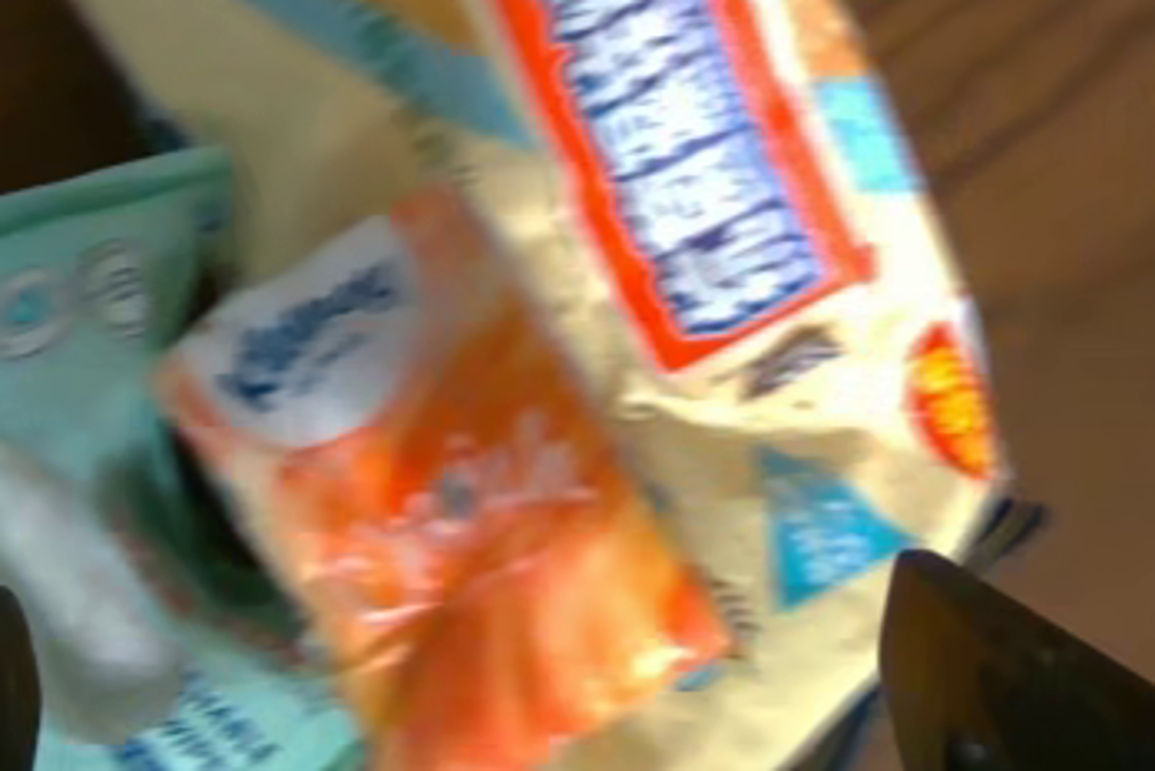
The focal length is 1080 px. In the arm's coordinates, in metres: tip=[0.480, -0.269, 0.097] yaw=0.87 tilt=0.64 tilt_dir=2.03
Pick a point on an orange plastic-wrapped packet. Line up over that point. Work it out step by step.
Orange plastic-wrapped packet: at (382, 408)
Spot straight below the gripper: (330, 598)
Offset right in the picture ≈ 0.005 m
Offset up in the picture ≈ 0.025 m
Picture right, in the arm's axes = (cos(yaw), sin(yaw)) = (cos(0.87), sin(0.87)) = (0.645, 0.764)
Picture up, in the arm's axes = (-sin(yaw), cos(yaw)) = (-0.764, 0.645)
Move = offset right × picture right + offset up × picture up = 0.005 × (0.645, 0.764) + 0.025 × (-0.764, 0.645) = (-0.016, 0.020) m
Target = tip + move = (0.480, -0.269) + (-0.016, 0.020) = (0.464, -0.249) m
Distance to move = √((-0.016)² + 0.020²) = 0.026 m
Lined up before the move (within 0.02 m)? 0.026 ≥ 0.02, so no
